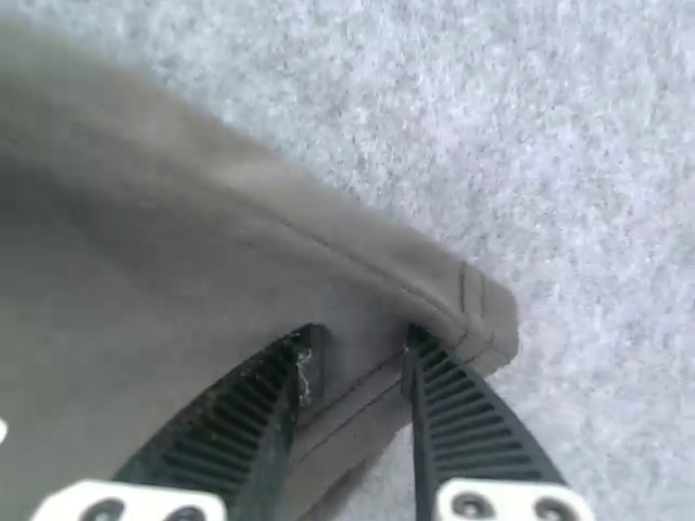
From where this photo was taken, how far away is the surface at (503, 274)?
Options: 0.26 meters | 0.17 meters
0.17 meters

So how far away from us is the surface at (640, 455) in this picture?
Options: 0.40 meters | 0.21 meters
0.21 meters

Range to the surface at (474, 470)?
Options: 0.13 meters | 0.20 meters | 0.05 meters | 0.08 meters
0.08 meters

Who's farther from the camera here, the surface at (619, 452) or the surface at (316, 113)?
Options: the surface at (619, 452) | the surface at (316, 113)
the surface at (619, 452)

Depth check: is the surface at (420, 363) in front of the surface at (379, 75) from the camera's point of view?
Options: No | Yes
Yes

